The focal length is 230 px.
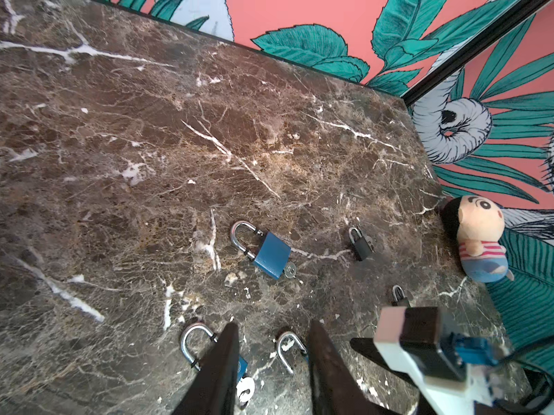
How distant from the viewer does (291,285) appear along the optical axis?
314 mm

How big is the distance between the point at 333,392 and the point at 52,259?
25.7 cm

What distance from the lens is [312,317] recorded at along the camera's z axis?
12.33 inches

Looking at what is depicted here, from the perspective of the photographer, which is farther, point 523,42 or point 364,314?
point 523,42

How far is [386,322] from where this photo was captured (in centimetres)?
18.0

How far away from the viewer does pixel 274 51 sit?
48.9 cm

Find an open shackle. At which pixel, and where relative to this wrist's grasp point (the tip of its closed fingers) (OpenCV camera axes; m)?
(287, 350), offset (0.016, 0.111, 0.188)

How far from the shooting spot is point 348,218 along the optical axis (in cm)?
41.1

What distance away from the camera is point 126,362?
0.680 ft

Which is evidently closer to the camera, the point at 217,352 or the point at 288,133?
the point at 217,352

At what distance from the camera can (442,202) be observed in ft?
1.97

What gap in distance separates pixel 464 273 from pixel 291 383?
0.48 meters

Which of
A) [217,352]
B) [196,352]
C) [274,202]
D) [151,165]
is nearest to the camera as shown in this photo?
[217,352]

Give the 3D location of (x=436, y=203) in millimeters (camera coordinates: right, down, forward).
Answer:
(393, -11, 587)

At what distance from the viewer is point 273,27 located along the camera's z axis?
44.6 cm

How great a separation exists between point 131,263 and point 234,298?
114mm

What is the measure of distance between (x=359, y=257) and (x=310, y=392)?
0.19 m

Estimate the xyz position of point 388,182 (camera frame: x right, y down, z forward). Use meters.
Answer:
(0.241, -0.052, 0.511)
